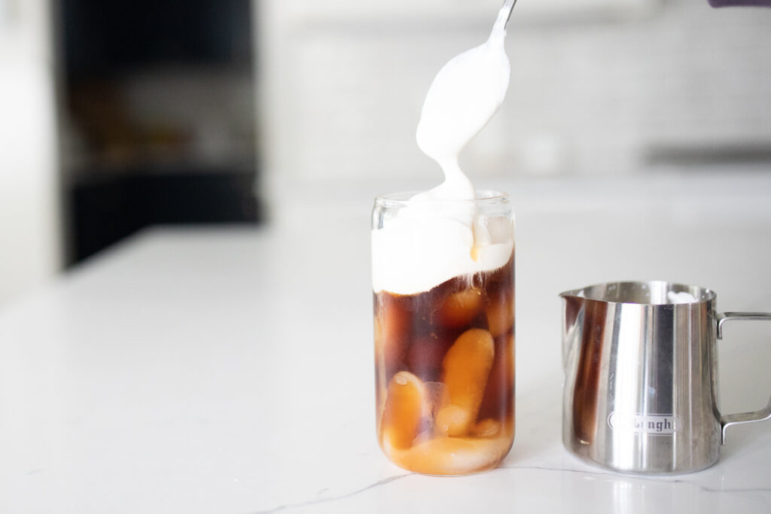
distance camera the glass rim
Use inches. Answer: 24.5 inches.
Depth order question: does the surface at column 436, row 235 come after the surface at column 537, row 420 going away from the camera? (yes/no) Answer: No.
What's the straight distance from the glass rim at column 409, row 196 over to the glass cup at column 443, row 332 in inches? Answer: 3.0 inches.
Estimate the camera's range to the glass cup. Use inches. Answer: 23.2 inches.
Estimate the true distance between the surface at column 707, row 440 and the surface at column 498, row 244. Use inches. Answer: 5.5 inches.
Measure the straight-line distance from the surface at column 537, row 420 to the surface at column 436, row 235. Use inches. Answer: 5.9 inches.
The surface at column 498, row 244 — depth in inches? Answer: 23.3 inches.
